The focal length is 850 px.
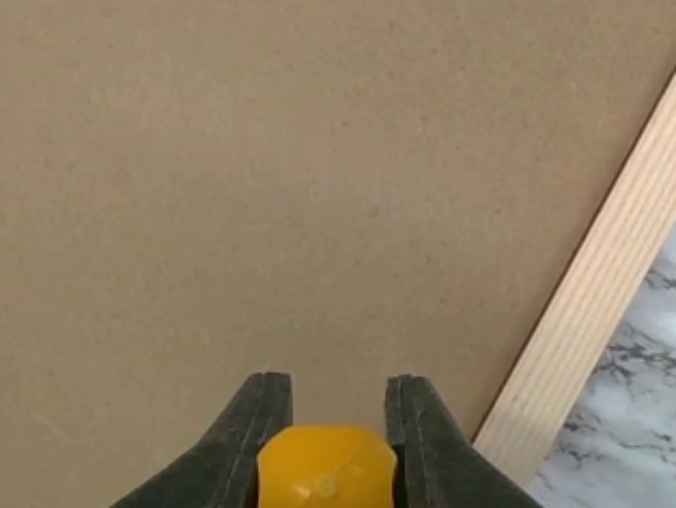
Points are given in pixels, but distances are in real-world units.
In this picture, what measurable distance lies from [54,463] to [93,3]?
0.407 feet

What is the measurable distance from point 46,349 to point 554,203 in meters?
0.138

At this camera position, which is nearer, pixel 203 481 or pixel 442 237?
pixel 203 481

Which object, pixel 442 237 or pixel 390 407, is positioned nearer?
pixel 390 407

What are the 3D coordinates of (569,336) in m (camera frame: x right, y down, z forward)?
(0.053, 0.019, 0.191)

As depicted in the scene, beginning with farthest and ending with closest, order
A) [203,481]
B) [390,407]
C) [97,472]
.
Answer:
[97,472] → [390,407] → [203,481]

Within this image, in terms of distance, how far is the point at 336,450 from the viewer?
97 mm

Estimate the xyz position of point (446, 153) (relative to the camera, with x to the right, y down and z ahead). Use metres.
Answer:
(0.027, -0.024, 0.205)

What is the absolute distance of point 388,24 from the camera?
211mm

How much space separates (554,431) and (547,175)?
2.36 inches

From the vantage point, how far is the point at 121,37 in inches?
9.07

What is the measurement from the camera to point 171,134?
0.224 meters

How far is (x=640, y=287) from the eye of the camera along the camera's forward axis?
0.199 meters

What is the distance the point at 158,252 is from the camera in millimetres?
223

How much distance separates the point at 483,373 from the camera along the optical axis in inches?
7.85

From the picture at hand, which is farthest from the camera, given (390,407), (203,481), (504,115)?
(504,115)

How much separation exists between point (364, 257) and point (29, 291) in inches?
3.68

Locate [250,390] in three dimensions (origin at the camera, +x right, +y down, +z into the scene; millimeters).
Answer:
(-13, 21, 131)

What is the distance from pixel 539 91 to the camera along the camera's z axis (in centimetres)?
20.0

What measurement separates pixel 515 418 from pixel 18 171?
148mm

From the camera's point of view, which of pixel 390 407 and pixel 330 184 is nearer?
pixel 390 407

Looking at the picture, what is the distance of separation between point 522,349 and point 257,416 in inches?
3.74

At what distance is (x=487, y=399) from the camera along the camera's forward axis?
7.83 inches
